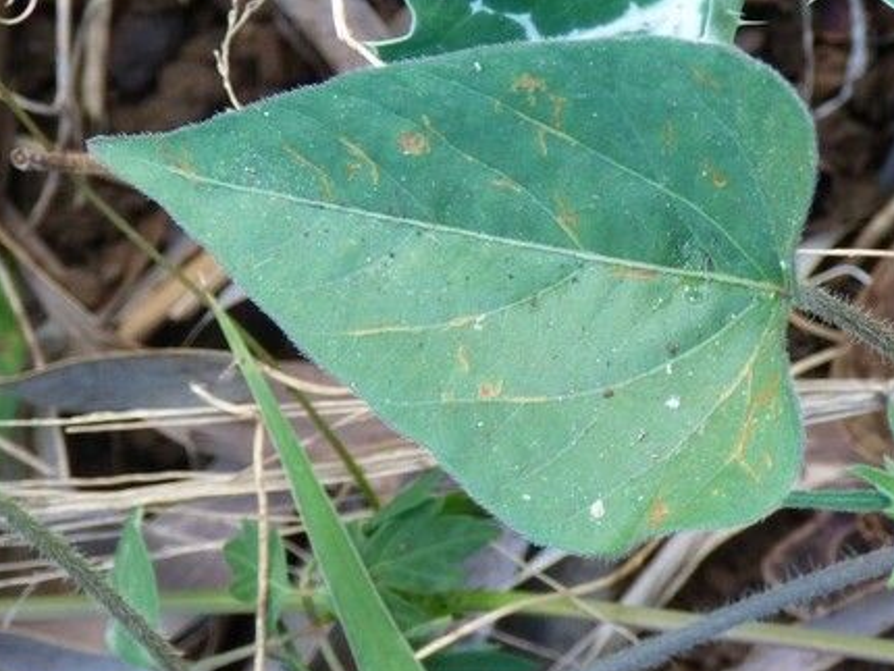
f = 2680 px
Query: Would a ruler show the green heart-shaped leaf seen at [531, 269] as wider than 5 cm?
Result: no
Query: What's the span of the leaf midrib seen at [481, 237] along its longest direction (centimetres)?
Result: The physical length of the leaf midrib seen at [481, 237] comes to roughly 5.3 cm.
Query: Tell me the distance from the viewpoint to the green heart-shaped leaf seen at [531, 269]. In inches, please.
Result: From the viewpoint of this photo, the green heart-shaped leaf seen at [531, 269] is 8.7 in away.
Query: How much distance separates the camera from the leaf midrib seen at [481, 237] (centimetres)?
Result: The leaf midrib seen at [481, 237] appears at a camera distance of 22.0 cm.
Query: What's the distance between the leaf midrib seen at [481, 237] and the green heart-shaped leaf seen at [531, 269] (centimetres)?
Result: The leaf midrib seen at [481, 237] and the green heart-shaped leaf seen at [531, 269] are 0.5 cm apart.
